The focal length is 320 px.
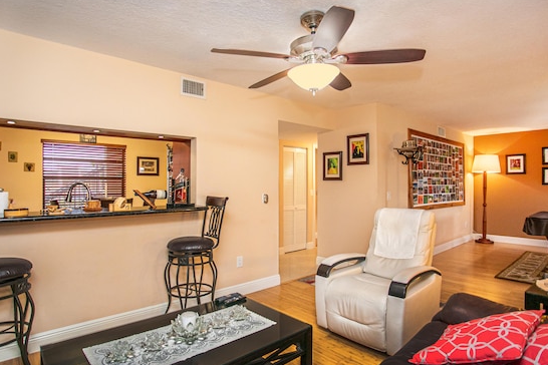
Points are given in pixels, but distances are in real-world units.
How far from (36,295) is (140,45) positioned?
7.05 feet

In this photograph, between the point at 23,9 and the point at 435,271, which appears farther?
the point at 435,271

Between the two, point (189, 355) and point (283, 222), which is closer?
point (189, 355)

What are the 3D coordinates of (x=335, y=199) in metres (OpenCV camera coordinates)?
(0.94, 0.26, 4.85)

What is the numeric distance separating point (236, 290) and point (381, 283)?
174 centimetres

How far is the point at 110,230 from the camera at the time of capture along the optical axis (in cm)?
281

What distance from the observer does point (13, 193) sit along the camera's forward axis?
287cm

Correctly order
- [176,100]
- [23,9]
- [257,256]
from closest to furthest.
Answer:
[23,9] < [176,100] < [257,256]

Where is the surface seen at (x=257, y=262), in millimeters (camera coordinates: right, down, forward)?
(-204, 983, 3878)

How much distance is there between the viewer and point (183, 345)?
1.53 meters

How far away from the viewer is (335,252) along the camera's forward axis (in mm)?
4807

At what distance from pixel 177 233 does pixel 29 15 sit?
81.5 inches

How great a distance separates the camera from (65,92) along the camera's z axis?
8.54 feet

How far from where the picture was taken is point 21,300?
2.41 metres

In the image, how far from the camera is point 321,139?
508cm

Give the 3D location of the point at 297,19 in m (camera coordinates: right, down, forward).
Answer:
(0.16, -1.10, 2.19)

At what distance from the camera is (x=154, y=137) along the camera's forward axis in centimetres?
332

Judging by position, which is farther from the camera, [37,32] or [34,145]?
[34,145]

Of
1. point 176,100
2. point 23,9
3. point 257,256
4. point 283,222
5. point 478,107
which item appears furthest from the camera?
point 283,222

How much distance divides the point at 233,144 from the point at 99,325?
86.8 inches

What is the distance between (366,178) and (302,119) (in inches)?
48.2

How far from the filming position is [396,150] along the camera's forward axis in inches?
185

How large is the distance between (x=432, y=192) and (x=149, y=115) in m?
4.91
